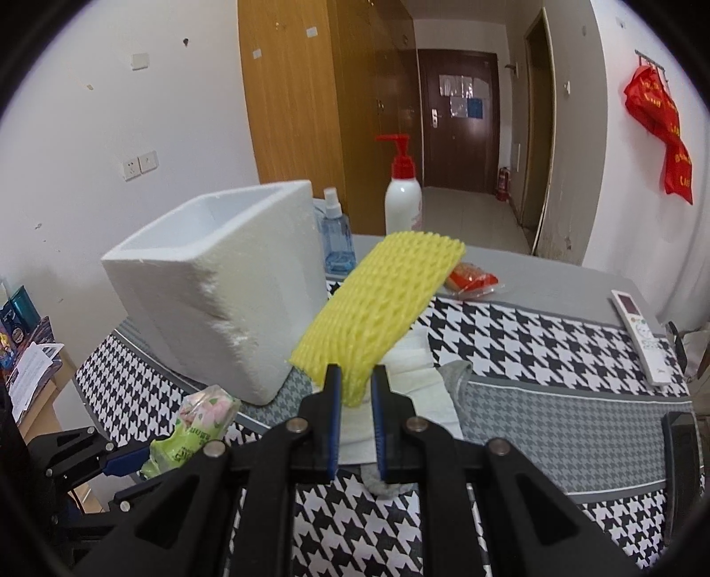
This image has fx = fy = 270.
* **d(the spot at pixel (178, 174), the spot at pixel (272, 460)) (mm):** 1397
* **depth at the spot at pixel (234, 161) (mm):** 1292
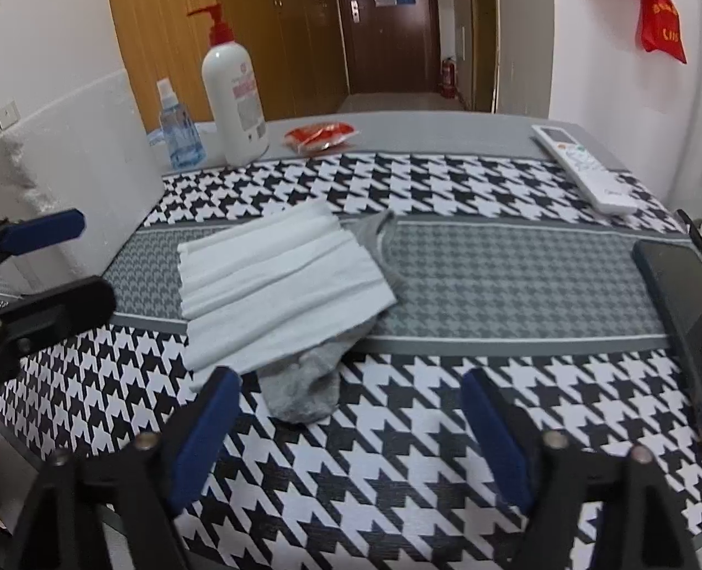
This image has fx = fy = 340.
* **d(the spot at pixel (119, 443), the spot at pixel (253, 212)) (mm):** 210
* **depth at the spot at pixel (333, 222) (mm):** 231
